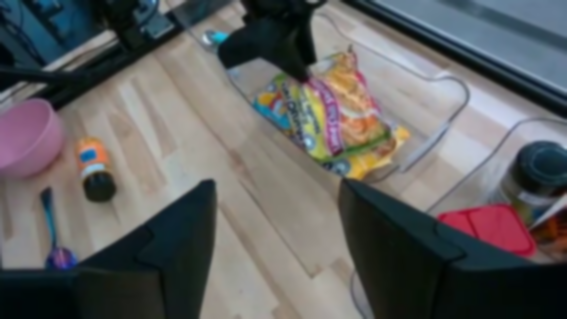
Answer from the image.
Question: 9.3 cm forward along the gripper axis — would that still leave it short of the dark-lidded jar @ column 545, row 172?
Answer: yes

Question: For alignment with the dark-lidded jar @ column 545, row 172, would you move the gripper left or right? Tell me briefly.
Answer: Pretty sure it's right.

